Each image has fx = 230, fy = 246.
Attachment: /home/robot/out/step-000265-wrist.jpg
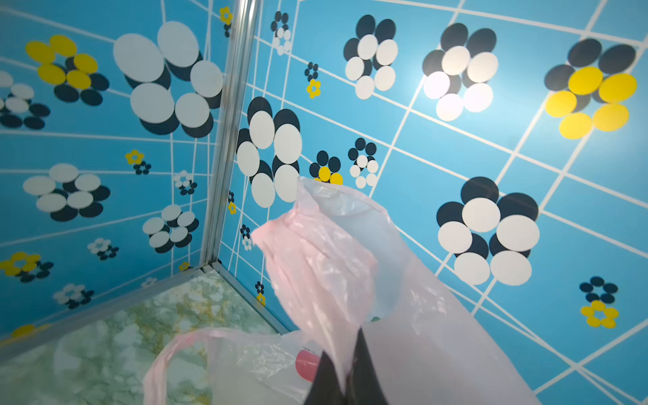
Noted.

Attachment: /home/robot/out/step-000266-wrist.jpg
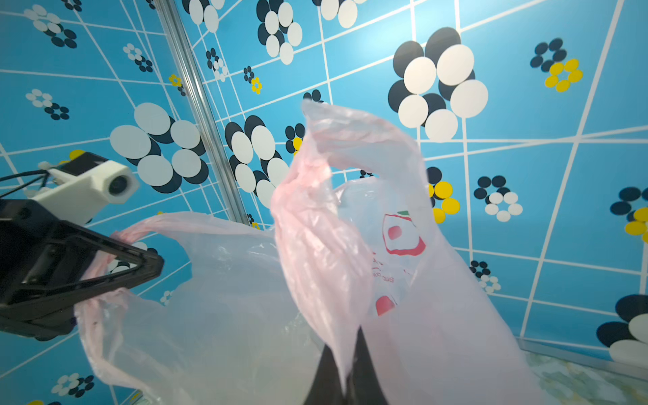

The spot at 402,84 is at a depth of 42.2 cm.
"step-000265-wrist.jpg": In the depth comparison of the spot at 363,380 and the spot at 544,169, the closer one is the spot at 363,380.
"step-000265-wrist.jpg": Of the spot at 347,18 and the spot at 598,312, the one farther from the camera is the spot at 347,18.
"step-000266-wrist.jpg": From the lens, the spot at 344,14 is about 43.3 cm away.
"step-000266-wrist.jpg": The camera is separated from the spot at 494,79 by 35.3 cm.
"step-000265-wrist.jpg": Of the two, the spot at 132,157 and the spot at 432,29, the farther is the spot at 132,157.
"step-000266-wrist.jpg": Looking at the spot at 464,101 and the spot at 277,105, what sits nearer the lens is the spot at 464,101.
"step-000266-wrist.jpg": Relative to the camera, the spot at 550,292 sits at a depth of 40.6 cm.
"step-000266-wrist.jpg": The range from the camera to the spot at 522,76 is 33.6 cm.
